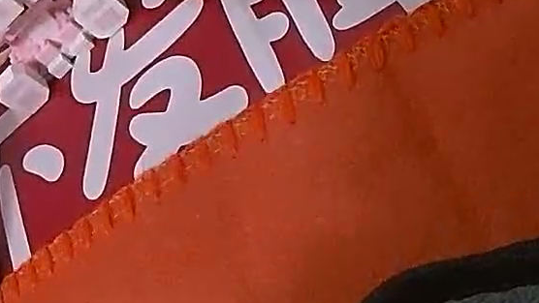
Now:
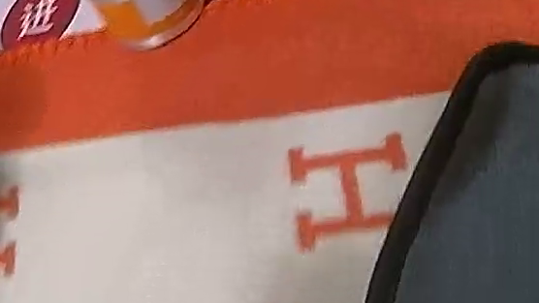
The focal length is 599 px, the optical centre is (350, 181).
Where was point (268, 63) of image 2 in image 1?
out of view
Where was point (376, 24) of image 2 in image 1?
[192, 269]
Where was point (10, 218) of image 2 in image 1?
out of view
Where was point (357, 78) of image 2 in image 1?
out of view
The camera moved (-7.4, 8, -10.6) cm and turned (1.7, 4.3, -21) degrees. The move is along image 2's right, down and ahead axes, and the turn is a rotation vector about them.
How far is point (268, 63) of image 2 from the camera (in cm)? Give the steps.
Match in image 1: out of view, so can't triangulate
Depth ≈ 26.1 cm
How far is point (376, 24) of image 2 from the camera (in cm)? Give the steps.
Match in image 1: (192, 269)
Lens distortion: too large to triangulate
Depth ≈ 26.3 cm
